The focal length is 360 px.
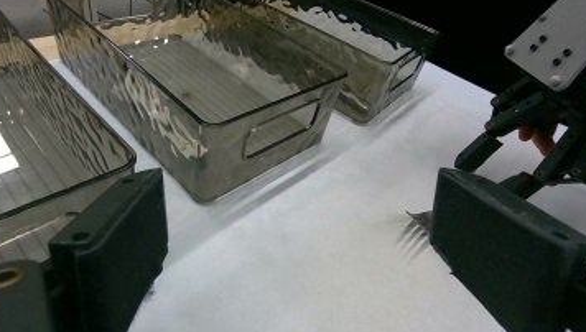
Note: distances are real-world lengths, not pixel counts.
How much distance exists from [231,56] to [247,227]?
0.23m

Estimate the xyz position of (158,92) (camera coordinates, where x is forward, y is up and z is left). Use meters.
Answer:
(0.238, 0.050, 0.092)

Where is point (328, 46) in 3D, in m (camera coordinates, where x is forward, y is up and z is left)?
(0.371, 0.123, -0.036)

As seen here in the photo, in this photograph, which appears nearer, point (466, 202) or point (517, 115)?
point (466, 202)

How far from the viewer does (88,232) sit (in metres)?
0.07

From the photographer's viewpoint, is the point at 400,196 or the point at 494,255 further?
the point at 400,196

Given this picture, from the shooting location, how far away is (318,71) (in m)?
0.33

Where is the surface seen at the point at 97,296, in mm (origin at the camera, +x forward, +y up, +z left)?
(63, -24, 36)

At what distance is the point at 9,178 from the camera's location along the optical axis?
0.24m

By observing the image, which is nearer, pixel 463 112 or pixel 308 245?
pixel 308 245

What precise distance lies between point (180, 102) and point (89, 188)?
3.31 inches

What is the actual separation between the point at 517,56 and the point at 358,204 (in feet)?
0.53

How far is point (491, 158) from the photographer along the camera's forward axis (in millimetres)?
403

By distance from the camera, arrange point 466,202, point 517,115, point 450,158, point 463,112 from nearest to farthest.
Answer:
point 466,202 → point 517,115 → point 450,158 → point 463,112

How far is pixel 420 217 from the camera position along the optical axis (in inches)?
12.21

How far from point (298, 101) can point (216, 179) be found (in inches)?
3.35

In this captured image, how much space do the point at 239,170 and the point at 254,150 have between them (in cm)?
5.3

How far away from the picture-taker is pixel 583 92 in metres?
0.26

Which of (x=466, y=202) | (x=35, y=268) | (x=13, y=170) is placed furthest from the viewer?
(x=13, y=170)

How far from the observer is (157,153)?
281 millimetres

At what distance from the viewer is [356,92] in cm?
38.0

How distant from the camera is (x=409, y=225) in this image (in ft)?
0.98

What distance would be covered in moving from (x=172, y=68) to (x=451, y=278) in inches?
13.56
